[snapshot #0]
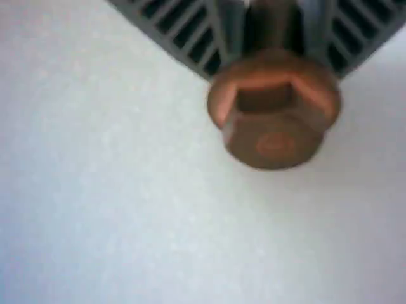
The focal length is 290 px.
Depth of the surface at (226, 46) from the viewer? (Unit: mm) 63
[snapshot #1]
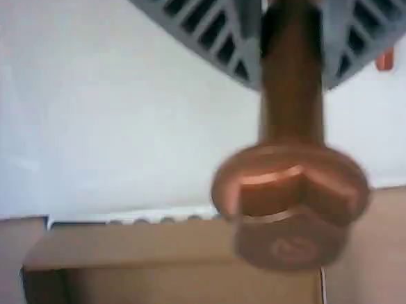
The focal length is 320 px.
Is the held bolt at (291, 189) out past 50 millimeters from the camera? yes
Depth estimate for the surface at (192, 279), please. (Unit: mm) 309
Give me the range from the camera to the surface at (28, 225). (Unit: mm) 315
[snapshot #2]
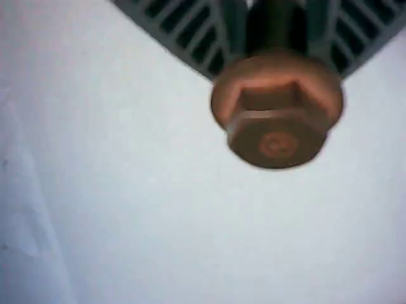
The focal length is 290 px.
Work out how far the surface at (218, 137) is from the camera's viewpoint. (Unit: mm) 263
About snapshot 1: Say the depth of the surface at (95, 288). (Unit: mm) 304
